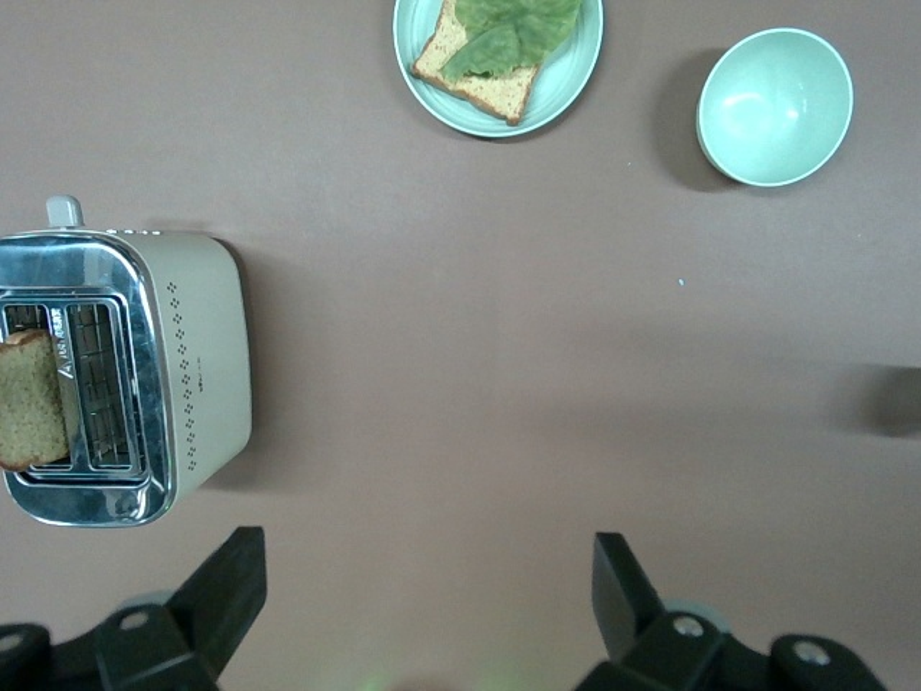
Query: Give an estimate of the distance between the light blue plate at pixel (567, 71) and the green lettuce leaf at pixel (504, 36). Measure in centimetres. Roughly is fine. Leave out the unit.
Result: 7
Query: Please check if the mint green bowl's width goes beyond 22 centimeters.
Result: No
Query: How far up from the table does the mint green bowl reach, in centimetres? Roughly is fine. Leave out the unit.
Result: 5
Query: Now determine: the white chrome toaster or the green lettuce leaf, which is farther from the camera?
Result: green lettuce leaf
